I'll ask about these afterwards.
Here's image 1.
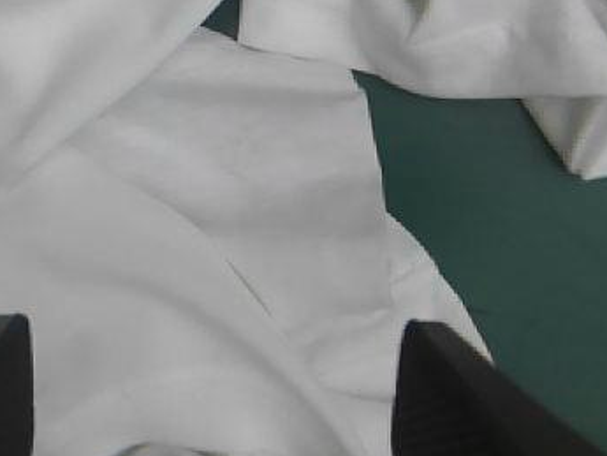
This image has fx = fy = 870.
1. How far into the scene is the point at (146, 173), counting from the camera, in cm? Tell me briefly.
Roughly 25 cm from the viewpoint.
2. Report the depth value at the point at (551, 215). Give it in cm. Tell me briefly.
Around 26 cm.
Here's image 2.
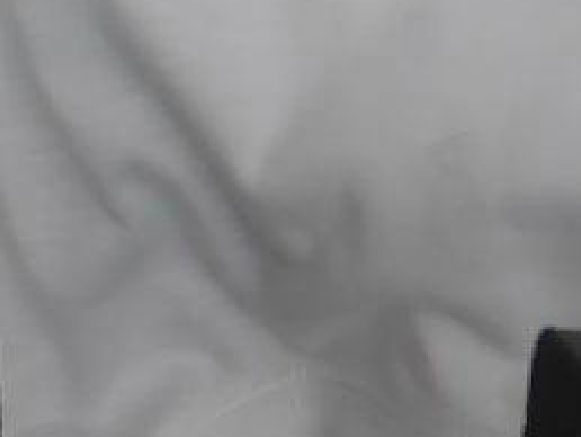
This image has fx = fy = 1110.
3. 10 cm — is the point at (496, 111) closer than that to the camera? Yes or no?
No
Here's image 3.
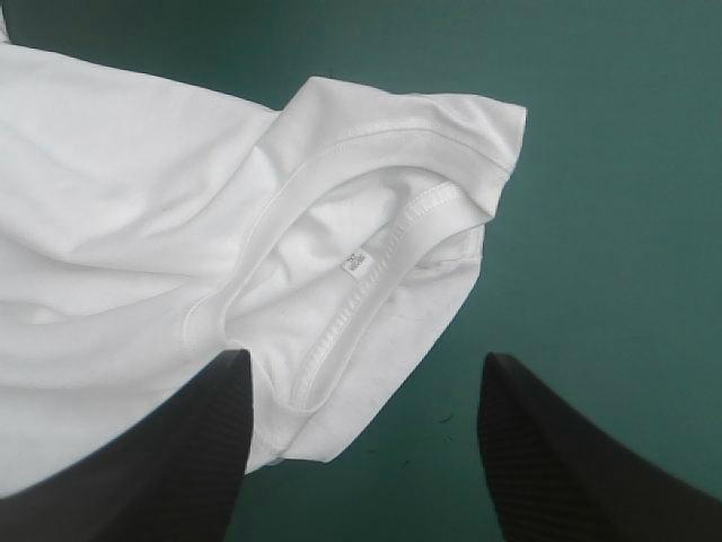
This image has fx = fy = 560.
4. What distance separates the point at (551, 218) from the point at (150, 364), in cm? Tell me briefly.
About 23 cm apart.
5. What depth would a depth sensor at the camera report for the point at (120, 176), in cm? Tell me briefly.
Roughly 31 cm.
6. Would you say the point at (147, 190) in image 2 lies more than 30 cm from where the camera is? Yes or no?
No
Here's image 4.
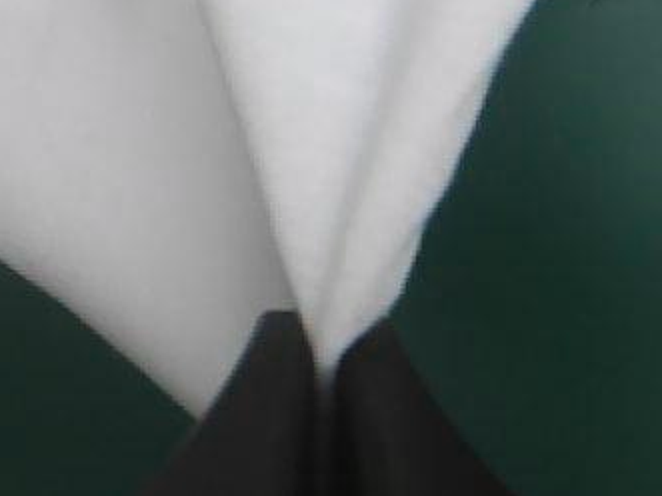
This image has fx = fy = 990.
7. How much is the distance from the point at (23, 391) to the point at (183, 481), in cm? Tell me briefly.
16 cm or so.
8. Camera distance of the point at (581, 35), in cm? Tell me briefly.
Maybe 20 cm.
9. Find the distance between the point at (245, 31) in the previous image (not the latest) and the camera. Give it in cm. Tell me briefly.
32 cm or so.
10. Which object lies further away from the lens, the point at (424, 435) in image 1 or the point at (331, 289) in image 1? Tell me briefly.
The point at (331, 289) in image 1 is the more distant one.
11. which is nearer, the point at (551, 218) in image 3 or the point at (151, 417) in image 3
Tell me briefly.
The point at (151, 417) in image 3, it seems.
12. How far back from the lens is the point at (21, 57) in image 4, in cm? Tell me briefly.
It's roughly 21 cm from the lens.
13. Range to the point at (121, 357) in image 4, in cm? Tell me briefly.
23 cm.
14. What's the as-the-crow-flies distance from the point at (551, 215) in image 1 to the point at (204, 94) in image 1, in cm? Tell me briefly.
Roughly 10 cm in a straight line.
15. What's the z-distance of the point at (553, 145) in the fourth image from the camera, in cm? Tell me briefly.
Its depth is about 20 cm.
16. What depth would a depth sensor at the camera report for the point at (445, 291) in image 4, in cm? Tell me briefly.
Depth: 21 cm.
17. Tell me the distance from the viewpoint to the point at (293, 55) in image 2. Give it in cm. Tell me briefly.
Maybe 21 cm.
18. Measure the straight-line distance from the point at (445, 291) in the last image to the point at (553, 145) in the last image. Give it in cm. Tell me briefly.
approx 4 cm
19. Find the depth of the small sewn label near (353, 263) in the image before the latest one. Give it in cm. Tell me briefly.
I'd say 30 cm.
